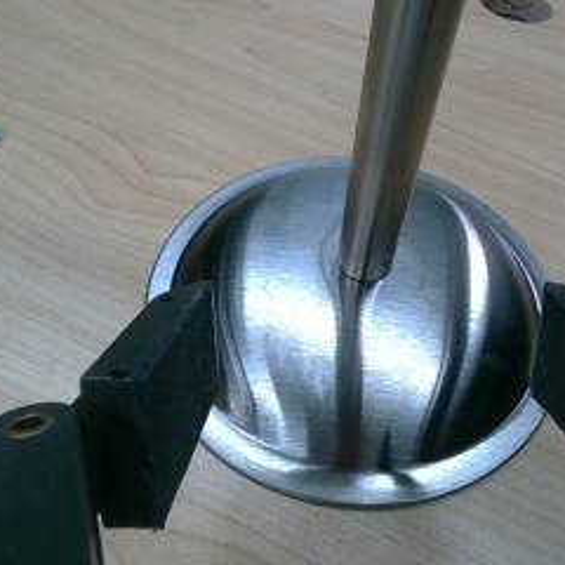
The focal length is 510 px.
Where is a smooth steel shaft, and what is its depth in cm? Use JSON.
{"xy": [413, 29], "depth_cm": 10.3}
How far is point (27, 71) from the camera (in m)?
0.256
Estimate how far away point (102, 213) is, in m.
0.201
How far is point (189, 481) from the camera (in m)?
0.142
